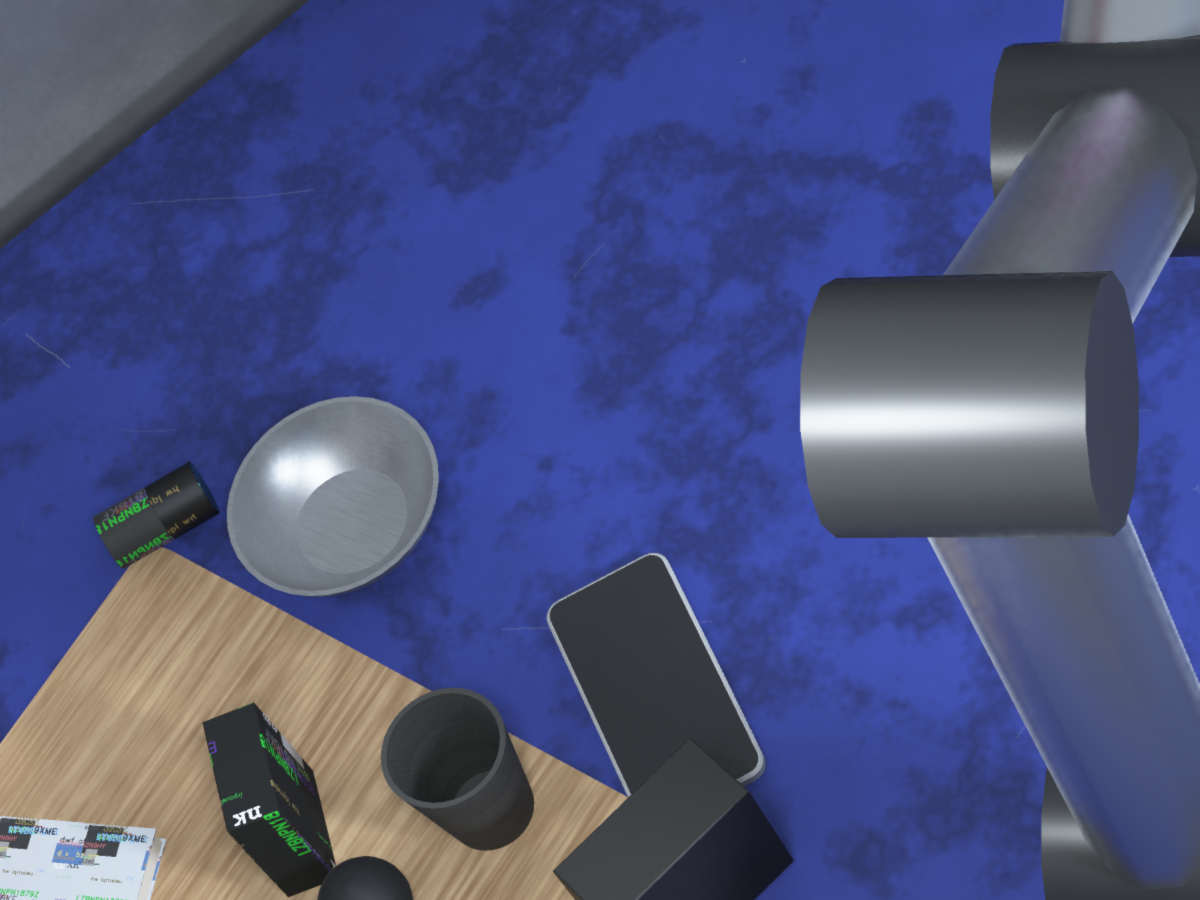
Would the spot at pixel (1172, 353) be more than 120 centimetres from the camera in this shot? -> yes
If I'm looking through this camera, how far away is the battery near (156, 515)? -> roughly 214 centimetres
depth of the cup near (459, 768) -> roughly 202 centimetres
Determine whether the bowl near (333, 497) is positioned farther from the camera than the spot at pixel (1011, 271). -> yes
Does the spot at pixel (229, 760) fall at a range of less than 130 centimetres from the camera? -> no
